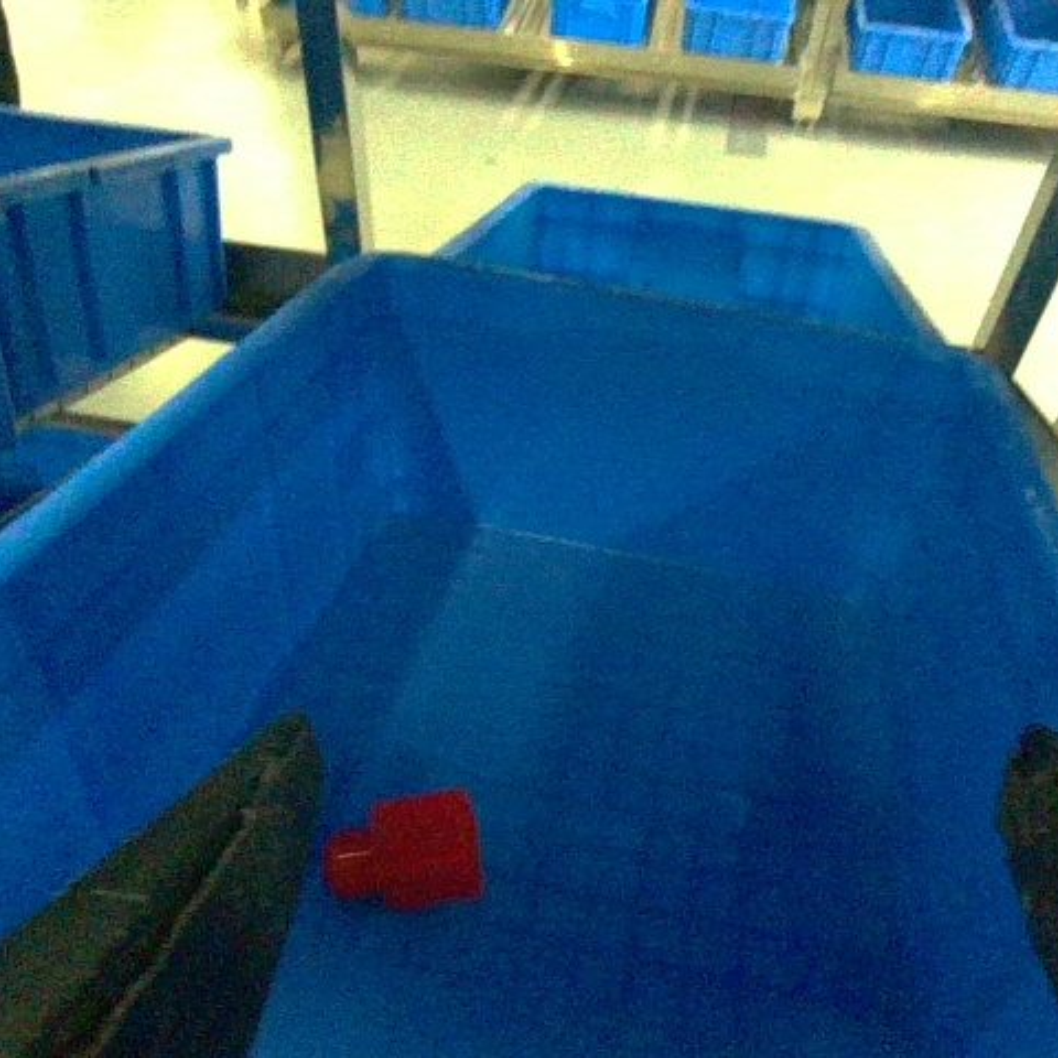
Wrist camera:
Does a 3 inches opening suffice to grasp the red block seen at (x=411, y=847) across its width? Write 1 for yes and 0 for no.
1
